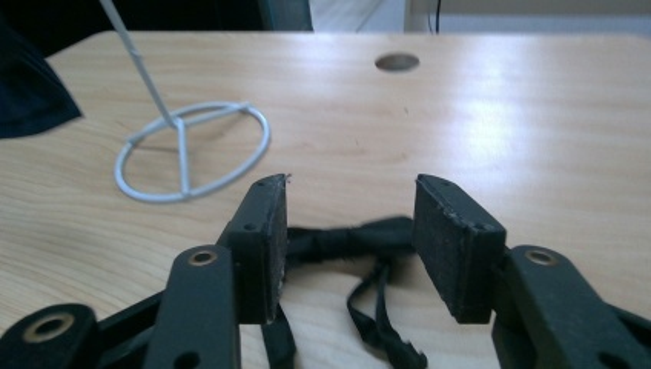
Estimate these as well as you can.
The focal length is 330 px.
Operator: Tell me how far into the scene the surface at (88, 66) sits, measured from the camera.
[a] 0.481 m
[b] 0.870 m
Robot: [a] 0.481 m
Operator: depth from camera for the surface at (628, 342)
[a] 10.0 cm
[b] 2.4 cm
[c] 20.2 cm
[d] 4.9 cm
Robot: [d] 4.9 cm
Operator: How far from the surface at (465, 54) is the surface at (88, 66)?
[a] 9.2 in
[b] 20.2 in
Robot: [b] 20.2 in
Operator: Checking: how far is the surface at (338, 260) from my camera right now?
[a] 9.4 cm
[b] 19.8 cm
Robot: [b] 19.8 cm
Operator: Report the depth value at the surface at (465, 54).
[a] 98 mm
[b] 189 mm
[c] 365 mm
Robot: [c] 365 mm
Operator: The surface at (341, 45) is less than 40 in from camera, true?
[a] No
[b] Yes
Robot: [b] Yes
